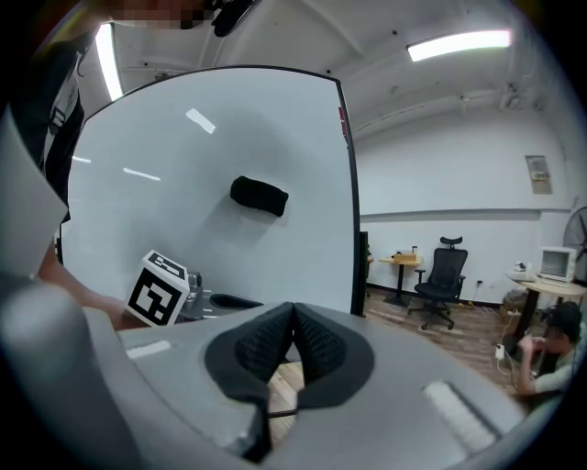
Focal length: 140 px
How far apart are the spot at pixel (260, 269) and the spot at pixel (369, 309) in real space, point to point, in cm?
219.5
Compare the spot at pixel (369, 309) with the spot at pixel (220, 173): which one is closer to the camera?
spot at pixel (220, 173)
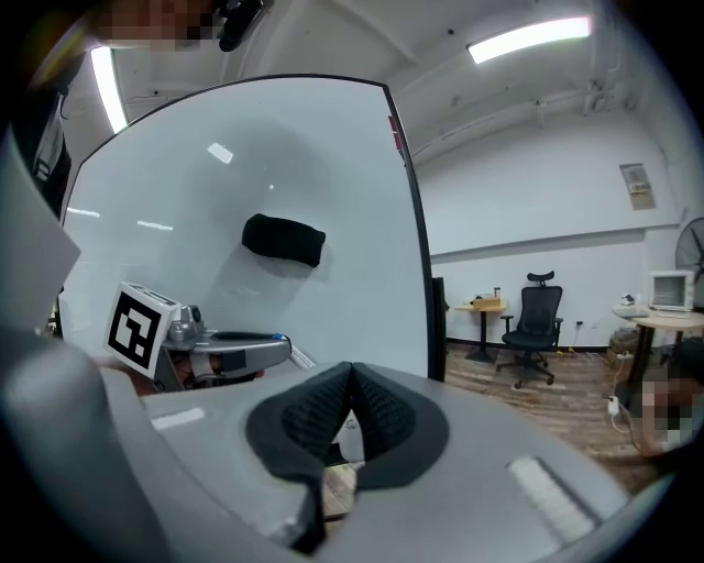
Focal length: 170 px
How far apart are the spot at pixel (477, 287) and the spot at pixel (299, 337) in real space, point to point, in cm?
253.5
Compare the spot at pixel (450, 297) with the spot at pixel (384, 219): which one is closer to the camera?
spot at pixel (384, 219)
